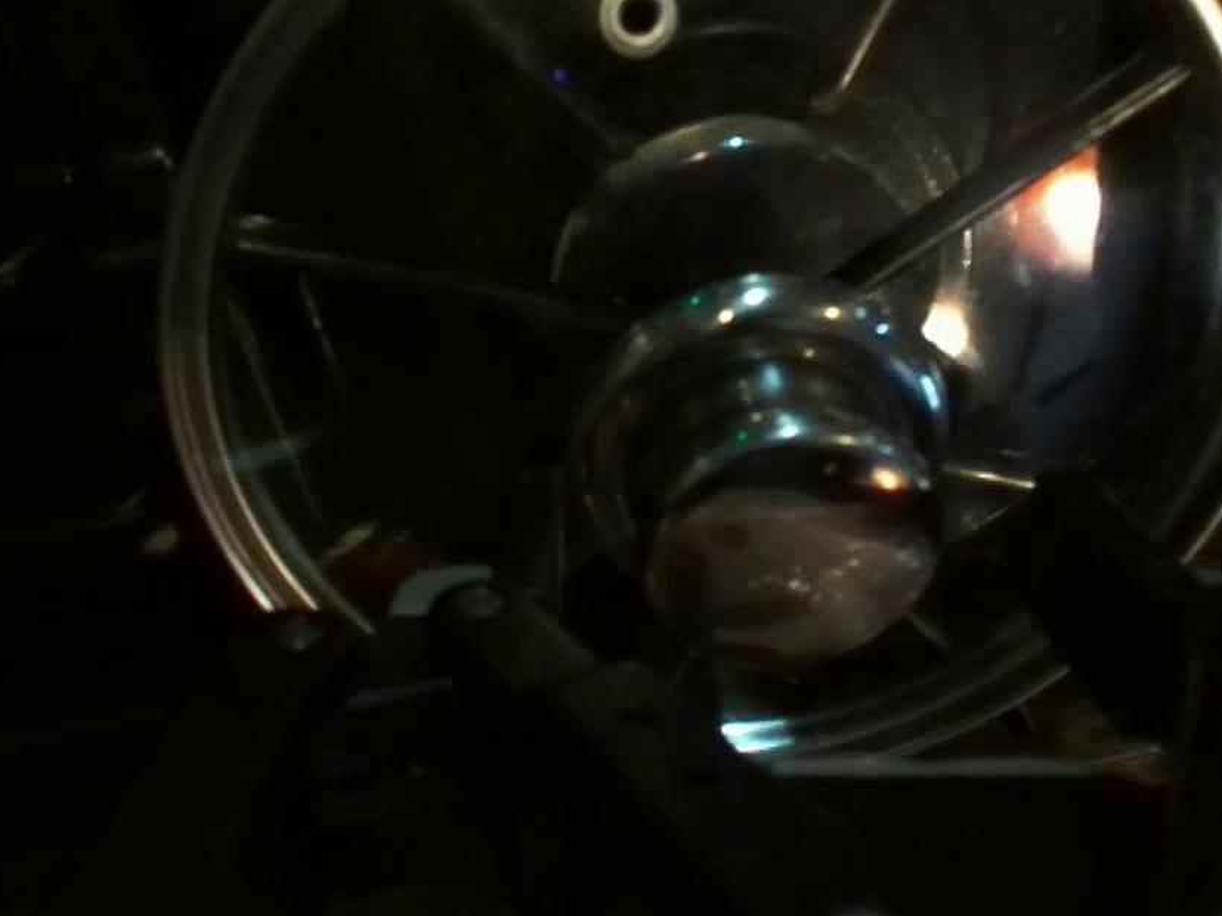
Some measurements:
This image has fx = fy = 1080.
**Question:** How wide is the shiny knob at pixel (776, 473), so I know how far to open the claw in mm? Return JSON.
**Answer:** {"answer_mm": 56}

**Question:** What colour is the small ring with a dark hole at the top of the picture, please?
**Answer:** The small ring is whitish or light grey.

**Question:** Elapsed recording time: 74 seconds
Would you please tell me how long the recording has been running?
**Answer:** The recording has been running for 74 seconds.

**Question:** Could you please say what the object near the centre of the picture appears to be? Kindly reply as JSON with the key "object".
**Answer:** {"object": "shiny, rounded metallic knob"}

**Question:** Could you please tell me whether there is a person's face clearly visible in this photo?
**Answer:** No, there isn't.

